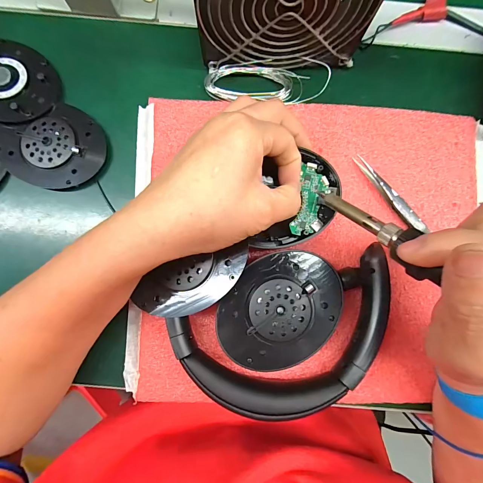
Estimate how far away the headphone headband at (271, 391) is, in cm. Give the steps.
Opposite edges: (175, 357), (390, 279)
True span: about 16.4 cm
Apparent span = sqrt((390 - 175)^2 + (357 - 279)^2) = 229 px
Focal length: about 300 px
Distance from the camera = focal length * true span / apparent span = 300 * 16.4 / 229 = 21.5 cm
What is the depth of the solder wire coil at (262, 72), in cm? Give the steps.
Opposite edges: (203, 87), (331, 78)
True span: about 10.3 cm
Apparent span = sqrt((331 - 203)^2 + (87 - 78)^2) = 128 px
Distance from the camera = focal length * true span / apparent span = 300 * 10.3 / 128 = 24.1 cm
